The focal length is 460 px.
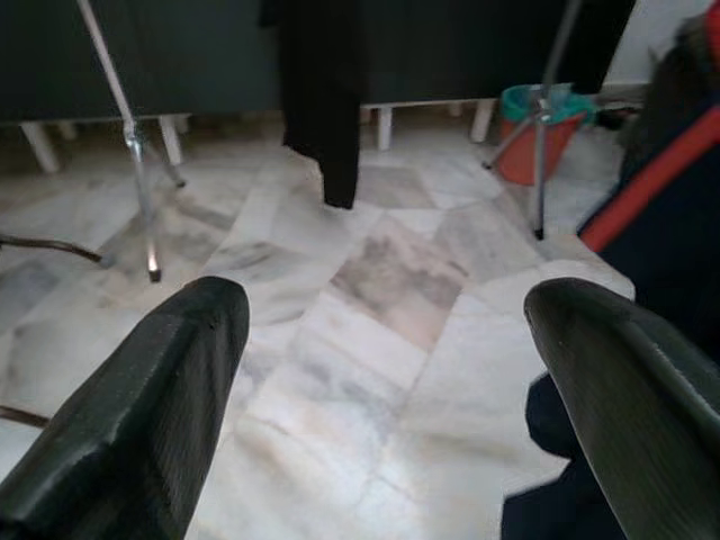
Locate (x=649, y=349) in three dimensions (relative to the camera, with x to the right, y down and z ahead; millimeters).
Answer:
(41, 12, 66)

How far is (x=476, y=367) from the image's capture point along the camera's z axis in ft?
3.209

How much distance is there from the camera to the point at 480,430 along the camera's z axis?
0.873 meters

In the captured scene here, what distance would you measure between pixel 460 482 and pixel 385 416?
178mm

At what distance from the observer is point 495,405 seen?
912 mm

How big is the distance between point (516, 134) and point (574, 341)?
4.737ft

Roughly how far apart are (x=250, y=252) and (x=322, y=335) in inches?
13.72

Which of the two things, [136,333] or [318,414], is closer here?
[136,333]

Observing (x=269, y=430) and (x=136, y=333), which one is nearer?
(x=136, y=333)

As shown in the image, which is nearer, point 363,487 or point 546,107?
point 363,487

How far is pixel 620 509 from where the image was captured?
7.0cm

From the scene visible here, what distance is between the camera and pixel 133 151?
42.27 inches

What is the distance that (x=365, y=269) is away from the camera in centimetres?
118.8

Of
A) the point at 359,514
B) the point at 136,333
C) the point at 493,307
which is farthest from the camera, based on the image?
the point at 493,307

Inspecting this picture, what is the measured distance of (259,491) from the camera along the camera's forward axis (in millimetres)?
774

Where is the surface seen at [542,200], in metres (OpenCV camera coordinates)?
(0.498, -0.190, 1.288)

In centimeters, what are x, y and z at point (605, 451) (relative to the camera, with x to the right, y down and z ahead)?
(3.8, 3.0, 7.3)

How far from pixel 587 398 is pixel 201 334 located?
0.066m

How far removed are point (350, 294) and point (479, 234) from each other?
449 mm

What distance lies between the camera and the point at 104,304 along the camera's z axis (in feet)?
3.461

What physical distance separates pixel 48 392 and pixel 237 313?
1.009 meters

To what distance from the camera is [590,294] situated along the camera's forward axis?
0.085 meters

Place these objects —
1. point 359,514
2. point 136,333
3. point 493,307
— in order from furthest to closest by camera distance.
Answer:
point 493,307
point 359,514
point 136,333
